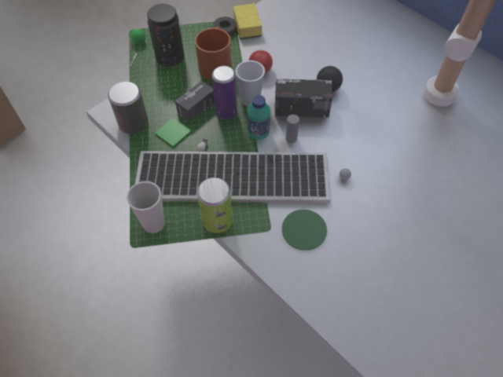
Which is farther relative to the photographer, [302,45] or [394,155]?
[302,45]

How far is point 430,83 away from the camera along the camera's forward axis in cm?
125.8

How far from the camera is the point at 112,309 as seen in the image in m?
1.708

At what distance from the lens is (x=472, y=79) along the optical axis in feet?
4.303

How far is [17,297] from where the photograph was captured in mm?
1735

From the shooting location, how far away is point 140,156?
1171 mm

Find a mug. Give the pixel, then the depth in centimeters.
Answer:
(212, 44), 132.8 centimeters

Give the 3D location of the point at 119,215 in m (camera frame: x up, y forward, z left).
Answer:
(-0.102, 1.905, 0.499)

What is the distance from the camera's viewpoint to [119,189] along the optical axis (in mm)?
1967

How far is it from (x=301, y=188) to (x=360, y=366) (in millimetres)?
389

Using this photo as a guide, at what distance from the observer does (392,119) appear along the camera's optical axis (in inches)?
48.89

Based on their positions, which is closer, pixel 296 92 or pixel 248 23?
pixel 296 92

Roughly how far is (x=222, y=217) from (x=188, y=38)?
622 millimetres

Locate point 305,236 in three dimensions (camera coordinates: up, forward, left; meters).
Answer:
(-0.102, 1.067, -0.114)

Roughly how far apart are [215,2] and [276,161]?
5.513ft

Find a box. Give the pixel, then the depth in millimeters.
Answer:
(302, 97), 1192 millimeters

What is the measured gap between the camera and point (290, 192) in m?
1.111

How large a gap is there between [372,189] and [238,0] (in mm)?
1766

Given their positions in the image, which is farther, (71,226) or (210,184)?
(71,226)
